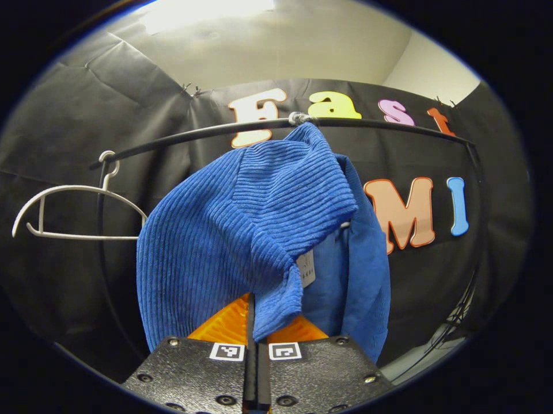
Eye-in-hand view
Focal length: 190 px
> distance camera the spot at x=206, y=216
126 mm from the camera.
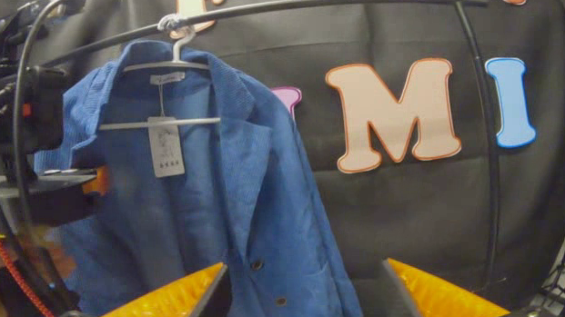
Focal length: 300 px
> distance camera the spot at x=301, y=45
742 mm from the camera.
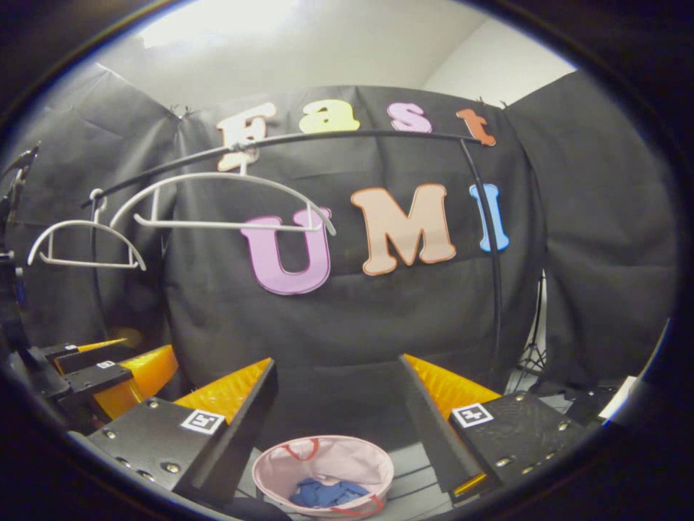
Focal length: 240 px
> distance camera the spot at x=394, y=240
739 mm from the camera.
